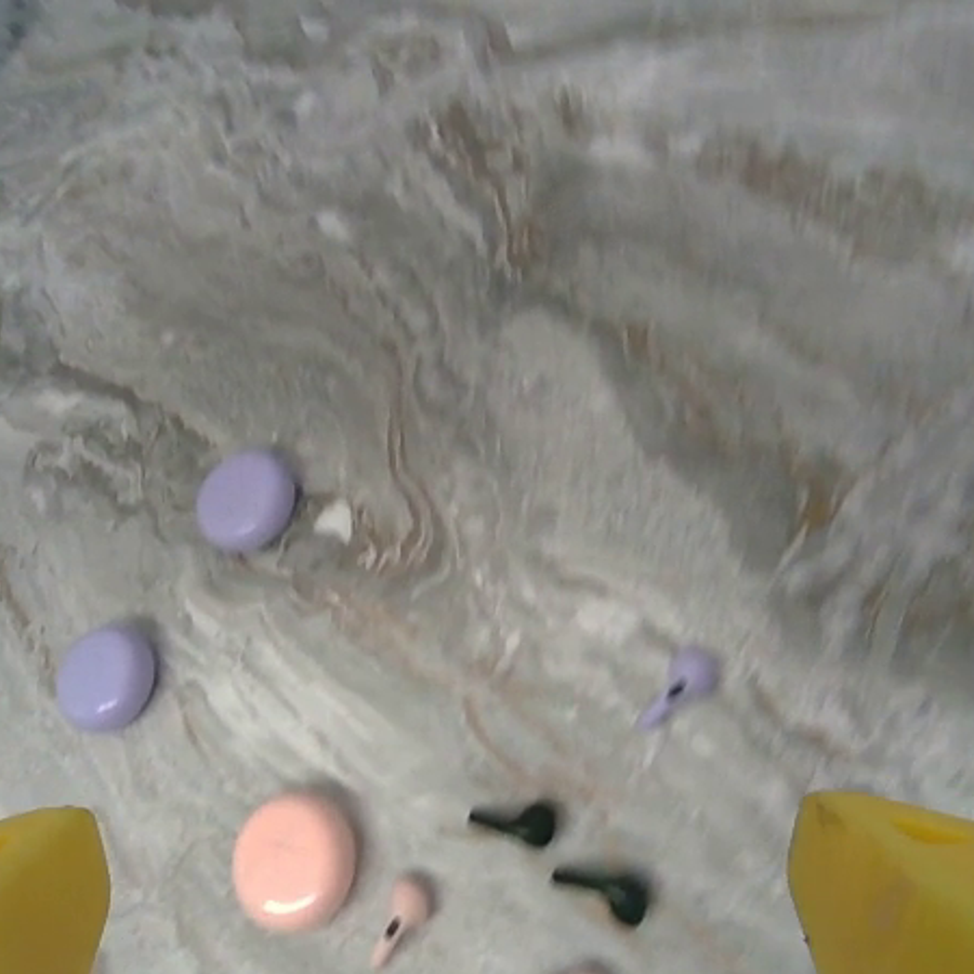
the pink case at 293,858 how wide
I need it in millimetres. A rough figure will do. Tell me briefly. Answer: For the pink case at 293,858, the width is 48 mm.
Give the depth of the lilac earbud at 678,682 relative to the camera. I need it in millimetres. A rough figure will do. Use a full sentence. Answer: Along the camera's viewing axis, the lilac earbud at 678,682 is 284 mm out.
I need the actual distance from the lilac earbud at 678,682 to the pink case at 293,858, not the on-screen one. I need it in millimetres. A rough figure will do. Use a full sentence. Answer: As the crow flies, the lilac earbud at 678,682 to the pink case at 293,858 is 153 mm.
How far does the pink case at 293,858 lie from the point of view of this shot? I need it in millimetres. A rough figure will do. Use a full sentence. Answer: The pink case at 293,858 has a depth from the camera of 309 mm.
